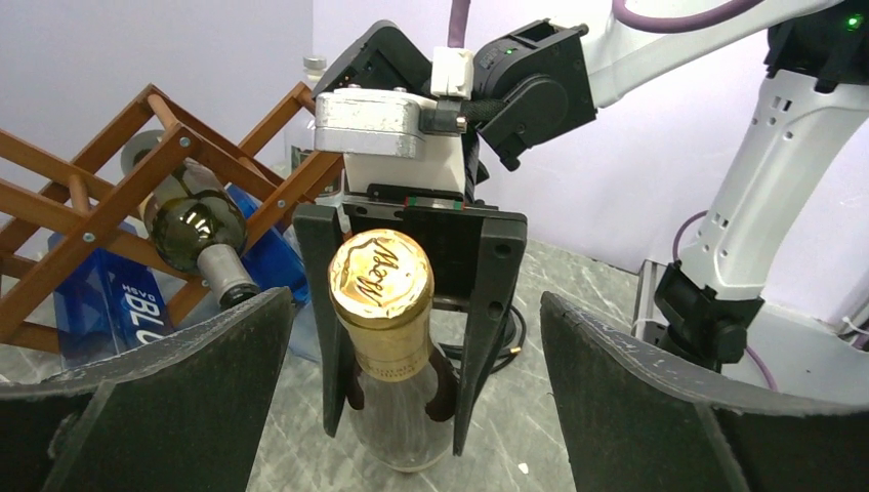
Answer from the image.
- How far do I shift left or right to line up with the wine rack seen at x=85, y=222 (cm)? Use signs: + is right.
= -26.3
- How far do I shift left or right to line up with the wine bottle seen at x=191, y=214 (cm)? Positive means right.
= -19.3
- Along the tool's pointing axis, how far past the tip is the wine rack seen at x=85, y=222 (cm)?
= 14.4
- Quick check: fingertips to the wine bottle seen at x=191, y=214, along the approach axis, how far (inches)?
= 6.5
